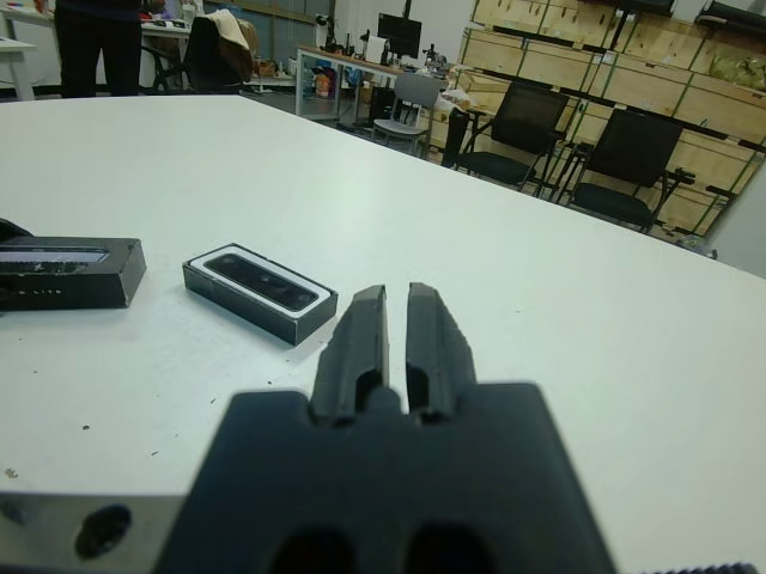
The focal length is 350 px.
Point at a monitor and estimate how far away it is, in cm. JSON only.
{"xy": [402, 32], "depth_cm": 352.5}
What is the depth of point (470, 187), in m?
0.648
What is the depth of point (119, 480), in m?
0.157
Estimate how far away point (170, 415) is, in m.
0.187
